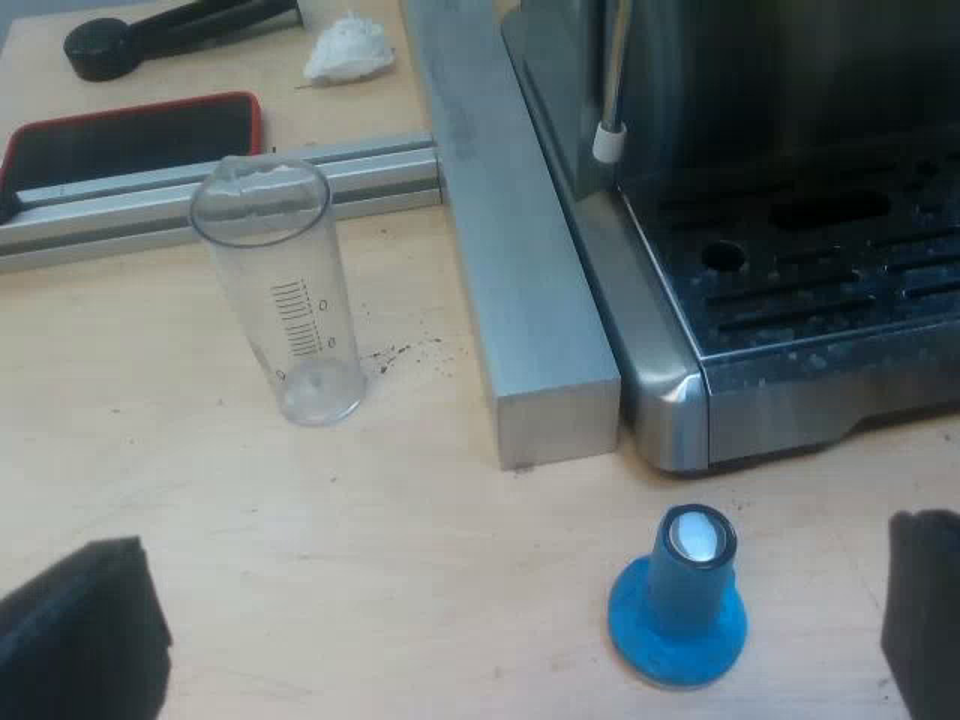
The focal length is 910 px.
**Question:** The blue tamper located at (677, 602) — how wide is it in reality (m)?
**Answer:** 0.048 m

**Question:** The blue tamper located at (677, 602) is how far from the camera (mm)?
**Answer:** 302 mm

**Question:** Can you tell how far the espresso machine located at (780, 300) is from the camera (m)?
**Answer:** 0.374 m

